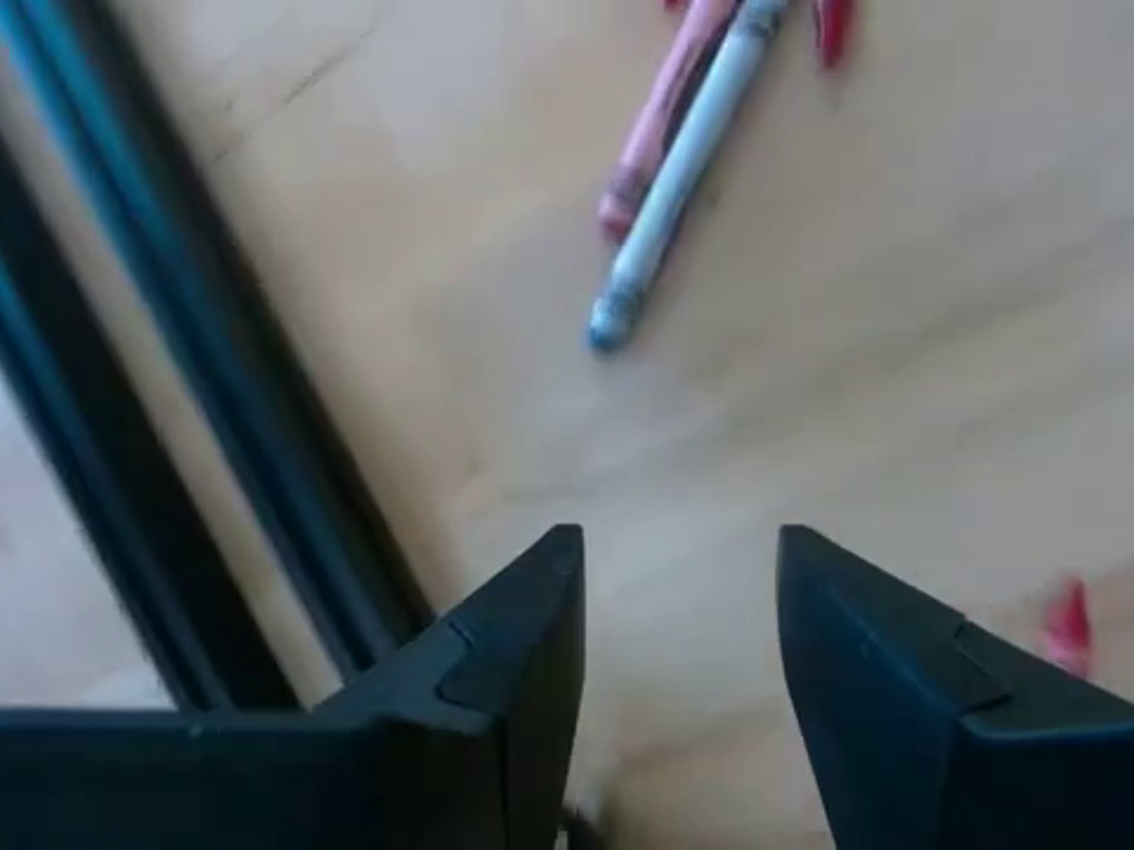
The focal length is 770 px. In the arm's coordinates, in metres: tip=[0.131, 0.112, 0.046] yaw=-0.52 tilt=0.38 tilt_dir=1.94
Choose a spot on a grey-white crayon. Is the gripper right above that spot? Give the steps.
Grey-white crayon: at (631, 267)
Where the gripper would land: (752, 487)
Error right in the image ≈ -0.025 m
Error up in the image ≈ 0.048 m
Image right, in the arm's axes = (cos(yaw), sin(yaw)) = (cos(-0.52), sin(-0.52)) = (0.868, -0.497)
Image up, in the arm's axes = (-sin(yaw), cos(yaw)) = (0.497, 0.868)
Move = error right × image right + error up × image up = -0.025 × (0.868, -0.497) + 0.048 × (0.497, 0.868) = (0.002, 0.054) m
Target = tip + move = (0.131, 0.112) + (0.002, 0.054) = (0.133, 0.166) m
Distance to move = √(0.002² + 0.054²) = 0.054 m
Lined up (within 0.02 m)? 0.054 ≥ 0.02, so no
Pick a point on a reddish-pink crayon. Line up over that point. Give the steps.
Reddish-pink crayon: at (695, 57)
Where the gripper would land: (752, 487)
Error right in the image ≈ -0.013 m
Error up in the image ≈ 0.091 m
Image right, in the arm's axes = (cos(yaw), sin(yaw)) = (cos(-0.52), sin(-0.52)) = (0.868, -0.497)
Image up, in the arm's axes = (-sin(yaw), cos(yaw)) = (0.497, 0.868)
Move = error right × image right + error up × image up = -0.013 × (0.868, -0.497) + 0.091 × (0.497, 0.868) = (0.034, 0.085) m
Target = tip + move = (0.131, 0.112) + (0.034, 0.085) = (0.165, 0.197) m
Distance to move = √(0.034² + 0.085²) = 0.092 m
Lined up to begin with (within 0.02 m)? 0.092 ≥ 0.02, so no
